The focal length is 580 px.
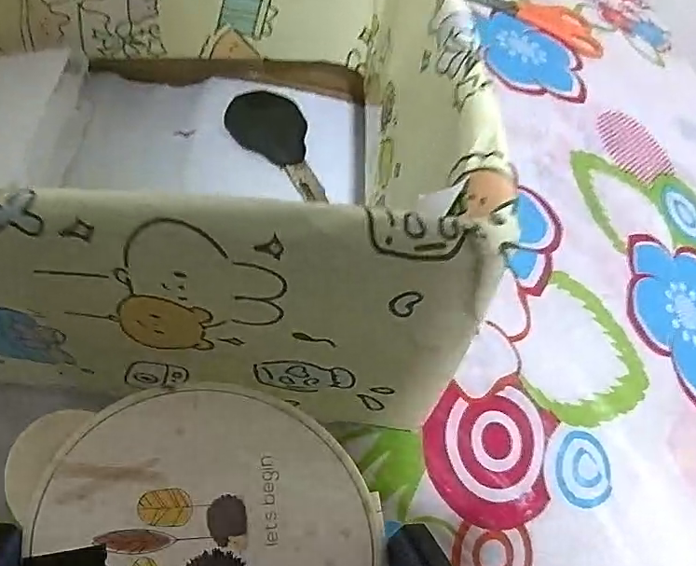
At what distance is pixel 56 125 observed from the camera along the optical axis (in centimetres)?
17.7

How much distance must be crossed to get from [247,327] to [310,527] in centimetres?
4.2

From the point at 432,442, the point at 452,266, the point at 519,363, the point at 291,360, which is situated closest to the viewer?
the point at 452,266

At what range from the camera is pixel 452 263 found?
0.312 ft

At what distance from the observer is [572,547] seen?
0.171m

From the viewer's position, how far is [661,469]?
0.634 ft

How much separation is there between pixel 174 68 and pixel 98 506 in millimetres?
191

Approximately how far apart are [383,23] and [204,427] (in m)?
0.155

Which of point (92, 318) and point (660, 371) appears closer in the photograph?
point (92, 318)

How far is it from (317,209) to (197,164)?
0.133 meters

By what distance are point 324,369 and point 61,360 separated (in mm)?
66

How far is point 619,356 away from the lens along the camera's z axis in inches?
8.39

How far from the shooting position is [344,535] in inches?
4.23

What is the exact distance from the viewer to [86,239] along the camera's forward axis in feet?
0.283

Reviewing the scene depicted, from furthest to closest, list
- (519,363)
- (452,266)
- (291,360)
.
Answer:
1. (519,363)
2. (291,360)
3. (452,266)

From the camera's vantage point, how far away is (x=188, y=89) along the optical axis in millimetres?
227

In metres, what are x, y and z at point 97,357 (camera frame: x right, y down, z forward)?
(-0.060, 0.017, 0.127)

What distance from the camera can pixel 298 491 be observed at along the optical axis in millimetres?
109

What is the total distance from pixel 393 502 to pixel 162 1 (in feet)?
0.641

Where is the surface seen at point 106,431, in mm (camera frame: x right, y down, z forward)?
(-49, 30, 106)

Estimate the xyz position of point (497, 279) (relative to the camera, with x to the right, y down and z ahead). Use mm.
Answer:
(27, -1, 100)

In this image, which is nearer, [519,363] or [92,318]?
[92,318]

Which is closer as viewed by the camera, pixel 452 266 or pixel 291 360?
pixel 452 266
